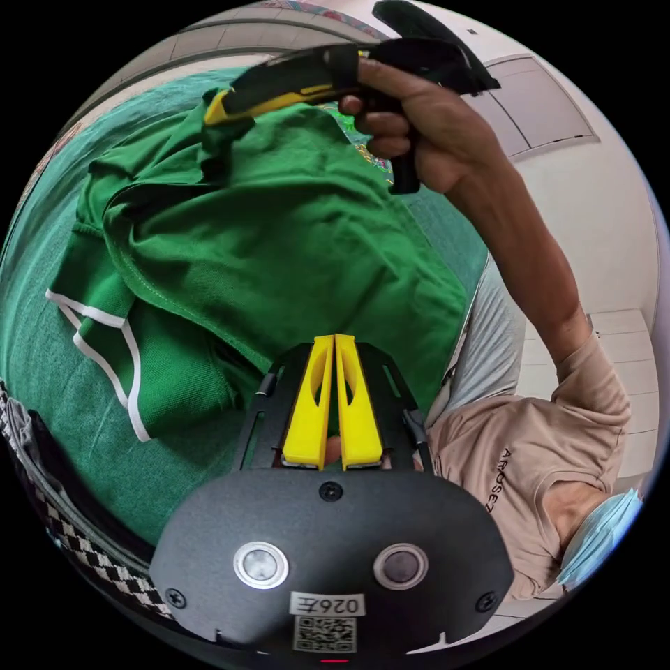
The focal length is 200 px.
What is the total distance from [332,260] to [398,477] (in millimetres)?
262

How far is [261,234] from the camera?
0.212 m

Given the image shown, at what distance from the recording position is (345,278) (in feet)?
0.887

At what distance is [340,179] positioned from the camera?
27.6cm

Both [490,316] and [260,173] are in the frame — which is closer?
[260,173]

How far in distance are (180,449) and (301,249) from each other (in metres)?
0.297

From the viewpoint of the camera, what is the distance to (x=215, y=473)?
187mm

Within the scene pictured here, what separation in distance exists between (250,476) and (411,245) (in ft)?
1.420

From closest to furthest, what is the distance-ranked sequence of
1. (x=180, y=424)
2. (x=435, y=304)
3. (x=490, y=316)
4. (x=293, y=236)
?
(x=180, y=424) → (x=293, y=236) → (x=435, y=304) → (x=490, y=316)

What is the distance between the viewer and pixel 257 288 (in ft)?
0.695

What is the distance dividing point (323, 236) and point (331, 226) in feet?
0.077

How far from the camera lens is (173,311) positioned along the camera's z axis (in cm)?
15.6

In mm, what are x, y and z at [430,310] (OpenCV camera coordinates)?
(185, -60, 361)

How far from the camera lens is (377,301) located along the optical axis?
0.296 m

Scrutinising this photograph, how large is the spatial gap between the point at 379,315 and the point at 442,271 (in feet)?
0.821

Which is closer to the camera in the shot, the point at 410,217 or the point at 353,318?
the point at 353,318

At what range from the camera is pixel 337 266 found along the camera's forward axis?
26.5 cm

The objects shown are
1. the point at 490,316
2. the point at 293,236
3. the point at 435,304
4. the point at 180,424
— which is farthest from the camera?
the point at 490,316

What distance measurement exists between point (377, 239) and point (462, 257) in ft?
1.289

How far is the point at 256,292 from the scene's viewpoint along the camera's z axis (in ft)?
0.693

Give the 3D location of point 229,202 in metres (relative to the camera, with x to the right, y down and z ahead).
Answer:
(-0.136, -0.174, 0.188)

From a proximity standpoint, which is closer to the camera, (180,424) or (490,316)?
(180,424)

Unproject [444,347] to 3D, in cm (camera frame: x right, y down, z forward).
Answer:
(22.6, 1.4, 37.7)
